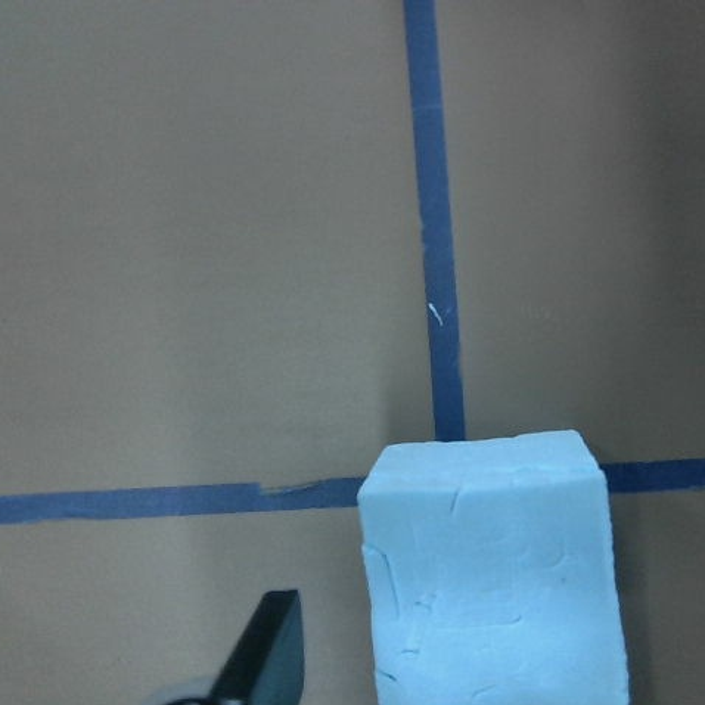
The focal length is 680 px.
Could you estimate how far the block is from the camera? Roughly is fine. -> 0.16 m.
